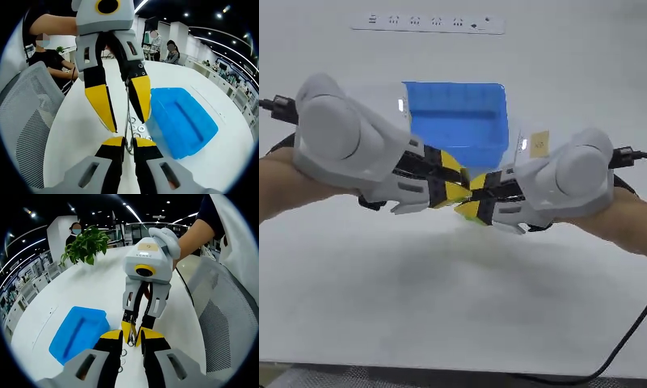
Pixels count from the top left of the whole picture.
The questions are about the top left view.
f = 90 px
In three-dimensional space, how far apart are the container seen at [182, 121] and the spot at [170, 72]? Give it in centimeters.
Approximately 42 centimeters.
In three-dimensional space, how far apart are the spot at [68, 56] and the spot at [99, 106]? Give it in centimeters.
Approximately 382 centimeters.
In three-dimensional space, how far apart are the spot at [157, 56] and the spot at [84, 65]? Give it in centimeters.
Approximately 259 centimeters.
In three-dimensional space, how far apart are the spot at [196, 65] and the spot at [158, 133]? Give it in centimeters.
Approximately 335 centimeters.
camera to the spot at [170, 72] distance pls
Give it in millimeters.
511 millimeters from the camera.
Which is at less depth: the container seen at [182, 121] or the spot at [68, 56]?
the container seen at [182, 121]
